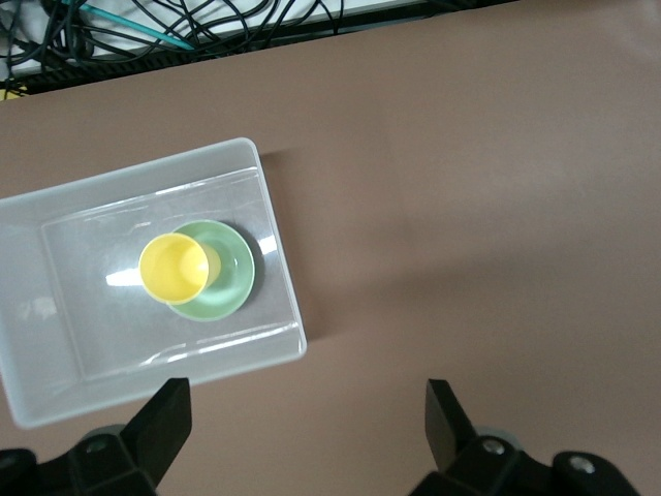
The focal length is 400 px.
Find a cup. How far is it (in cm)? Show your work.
Location: (178, 266)
Opposite edges: (151, 241), (201, 291)
Apparent size = √((201 − 151)² + (291 − 241)²) = 71 px
Real size ≈ 8.5 cm
Distance = focal length × real size ÷ apparent size = 400 × 8.5 ÷ 71 = 47.9 cm
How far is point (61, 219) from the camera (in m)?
0.509
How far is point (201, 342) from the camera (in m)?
0.522
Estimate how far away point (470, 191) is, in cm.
52.3
